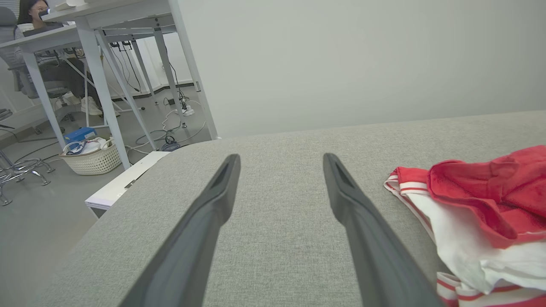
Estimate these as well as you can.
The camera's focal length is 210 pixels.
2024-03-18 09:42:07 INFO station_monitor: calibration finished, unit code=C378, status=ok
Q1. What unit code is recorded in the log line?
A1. The unit code recorded is C378.

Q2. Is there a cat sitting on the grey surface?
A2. No, there isn't.

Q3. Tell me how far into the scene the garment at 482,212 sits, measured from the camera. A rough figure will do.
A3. 18 cm

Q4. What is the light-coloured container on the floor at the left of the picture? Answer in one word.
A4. Basket

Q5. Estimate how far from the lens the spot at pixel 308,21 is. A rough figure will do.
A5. 58 cm

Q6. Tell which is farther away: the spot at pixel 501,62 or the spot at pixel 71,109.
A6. The spot at pixel 71,109

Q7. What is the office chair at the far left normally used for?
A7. Sitting on at a desk.

